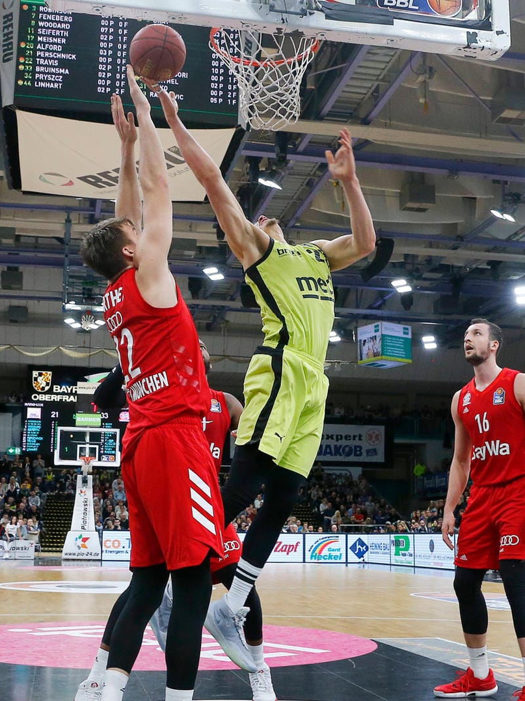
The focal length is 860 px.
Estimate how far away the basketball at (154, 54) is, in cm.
442.6
